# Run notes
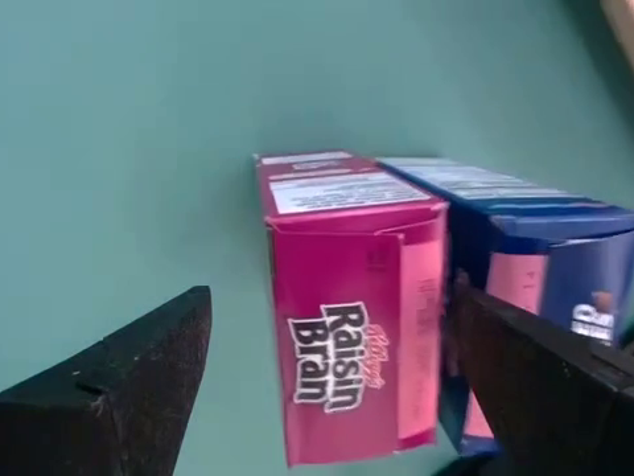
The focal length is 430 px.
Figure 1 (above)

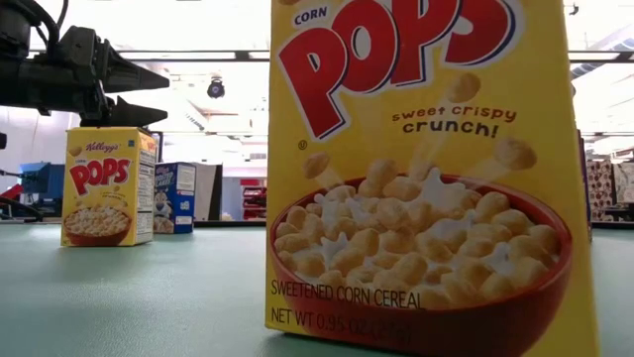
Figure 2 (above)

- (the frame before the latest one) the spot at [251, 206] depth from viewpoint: 22.8cm
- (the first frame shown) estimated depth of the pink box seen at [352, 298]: 11.6cm
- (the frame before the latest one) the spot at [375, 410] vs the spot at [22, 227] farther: the spot at [22, 227]
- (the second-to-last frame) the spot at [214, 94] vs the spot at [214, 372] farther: the spot at [214, 372]
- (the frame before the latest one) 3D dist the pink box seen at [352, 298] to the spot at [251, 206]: 12.5cm
